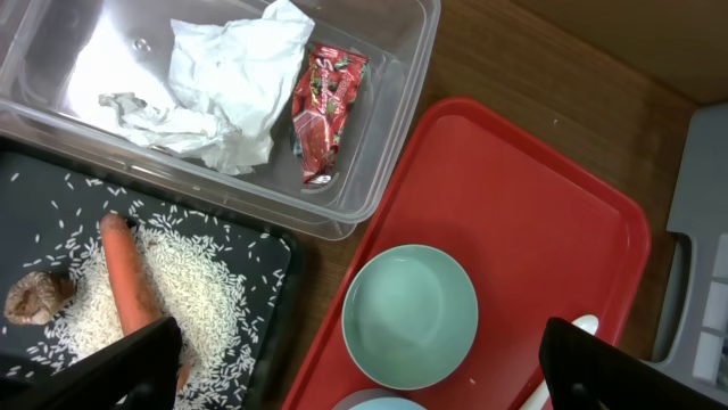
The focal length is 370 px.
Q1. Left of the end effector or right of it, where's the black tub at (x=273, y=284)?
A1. Left, that's it.

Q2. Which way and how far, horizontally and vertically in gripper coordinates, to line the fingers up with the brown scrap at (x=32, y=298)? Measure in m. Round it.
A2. You'd move 0.24m to the left and 0.10m down.

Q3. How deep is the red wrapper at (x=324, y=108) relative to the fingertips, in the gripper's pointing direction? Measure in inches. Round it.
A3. 10in or so.

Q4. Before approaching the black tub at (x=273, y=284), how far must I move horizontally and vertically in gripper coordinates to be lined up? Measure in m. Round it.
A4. Go 0.08m to the left and 0.13m down.

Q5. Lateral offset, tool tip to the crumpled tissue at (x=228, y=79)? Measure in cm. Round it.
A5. Best guess: 11cm to the left.

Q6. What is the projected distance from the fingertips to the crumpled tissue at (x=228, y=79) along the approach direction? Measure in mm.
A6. I'd say 245mm.

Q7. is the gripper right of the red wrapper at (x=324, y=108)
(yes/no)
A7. Yes.

